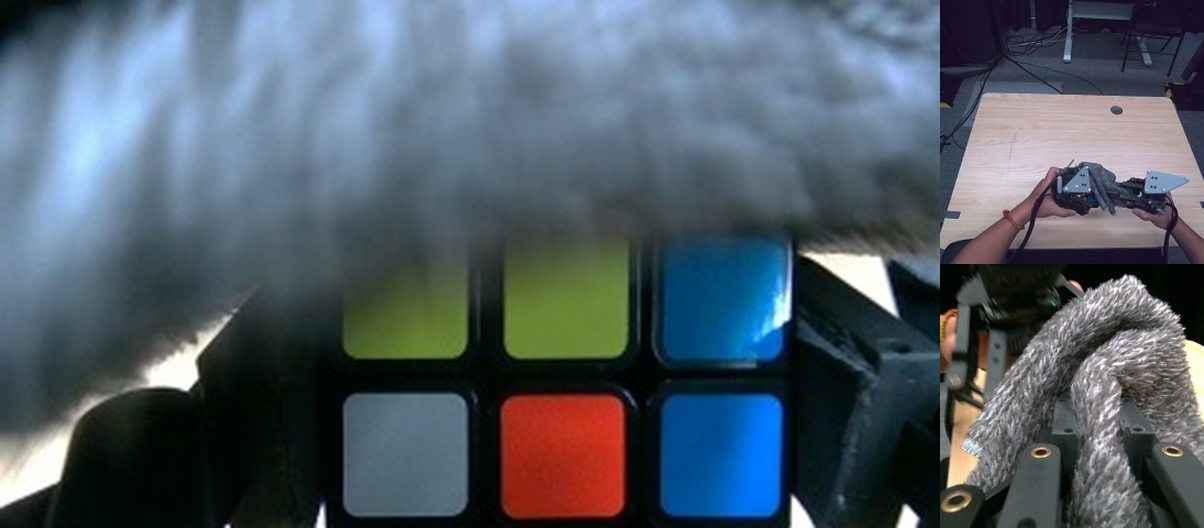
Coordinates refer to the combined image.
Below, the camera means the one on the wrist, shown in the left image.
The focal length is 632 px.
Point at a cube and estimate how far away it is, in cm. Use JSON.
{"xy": [559, 459], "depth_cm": 7.7}
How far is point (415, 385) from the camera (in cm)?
7.7
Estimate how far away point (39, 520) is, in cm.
6.5
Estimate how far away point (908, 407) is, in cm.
7.1
